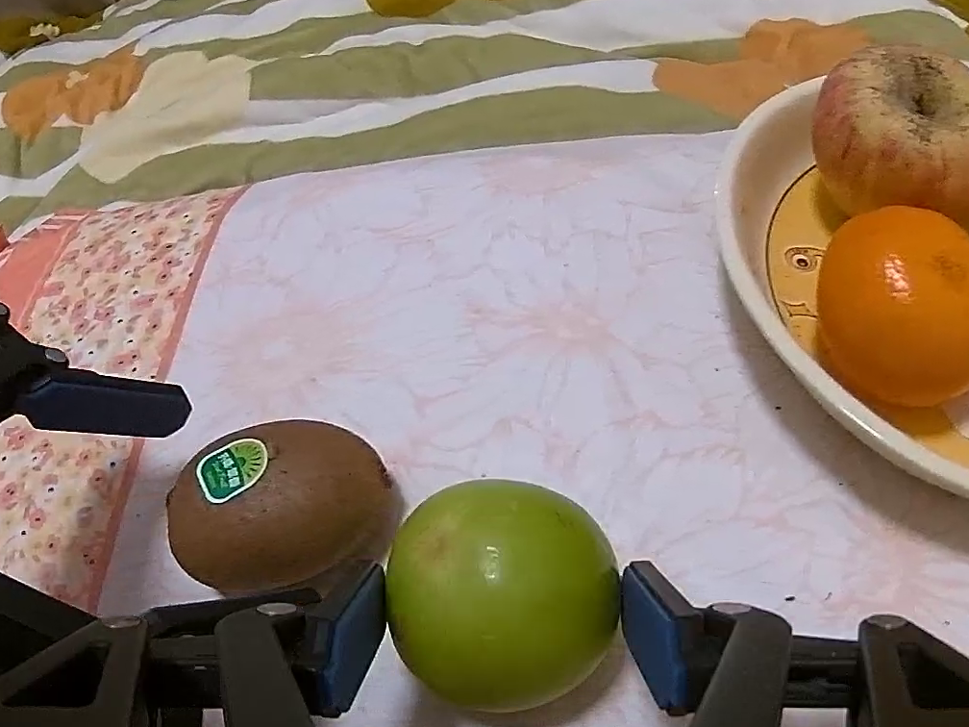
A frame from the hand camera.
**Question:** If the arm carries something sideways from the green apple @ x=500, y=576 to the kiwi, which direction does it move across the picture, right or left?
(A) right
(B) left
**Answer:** (B) left

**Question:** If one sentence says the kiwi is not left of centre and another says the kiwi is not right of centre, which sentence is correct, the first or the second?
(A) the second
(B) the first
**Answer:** (A) the second

